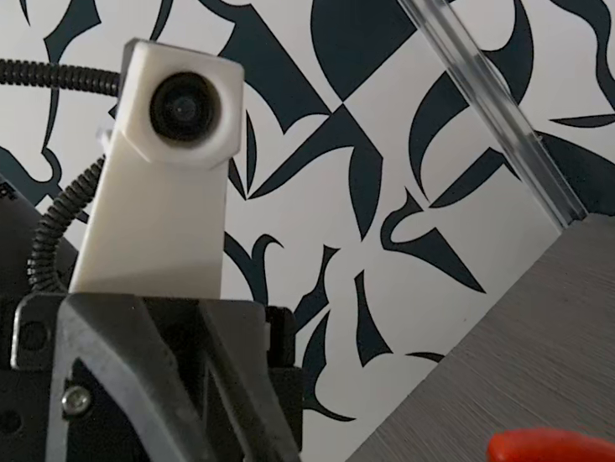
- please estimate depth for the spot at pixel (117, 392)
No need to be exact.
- ~127 mm
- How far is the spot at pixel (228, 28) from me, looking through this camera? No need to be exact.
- ~651 mm
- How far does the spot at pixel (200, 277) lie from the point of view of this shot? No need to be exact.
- ~190 mm
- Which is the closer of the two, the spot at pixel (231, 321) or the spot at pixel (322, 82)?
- the spot at pixel (231, 321)
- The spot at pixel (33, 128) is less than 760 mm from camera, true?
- yes
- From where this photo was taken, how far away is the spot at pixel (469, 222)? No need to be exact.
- ~760 mm
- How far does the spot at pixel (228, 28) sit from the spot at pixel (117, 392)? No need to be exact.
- ~586 mm
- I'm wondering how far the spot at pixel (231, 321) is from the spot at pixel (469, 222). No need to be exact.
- ~646 mm
